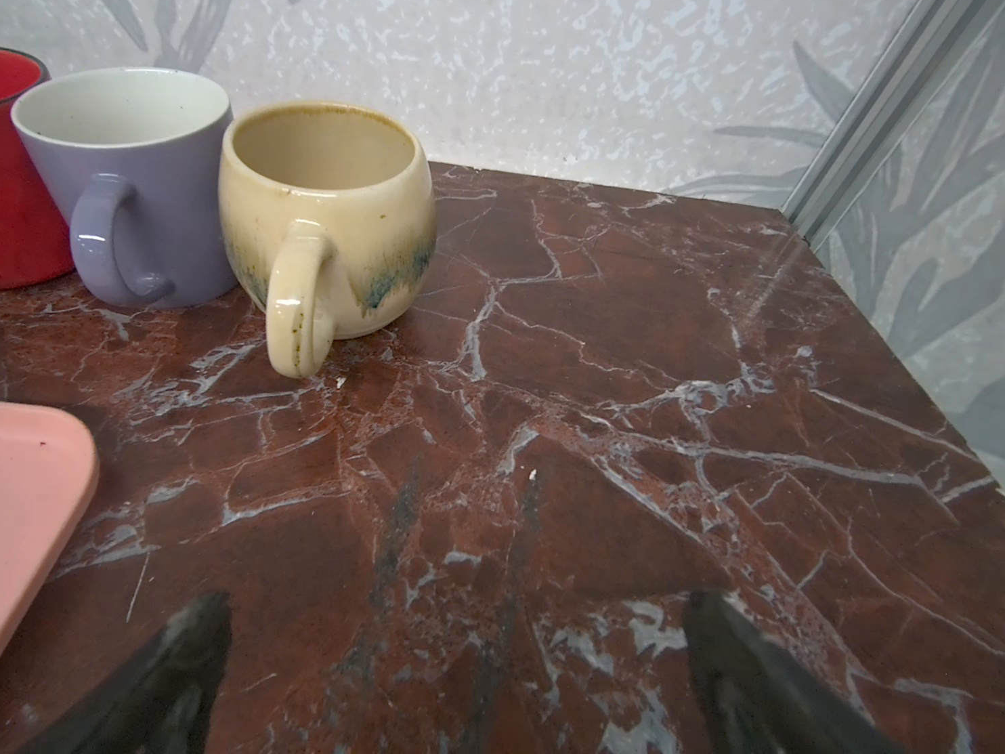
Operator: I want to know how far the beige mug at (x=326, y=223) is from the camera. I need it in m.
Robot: Roughly 0.182 metres
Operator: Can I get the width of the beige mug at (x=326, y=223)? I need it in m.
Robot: Roughly 0.094 metres
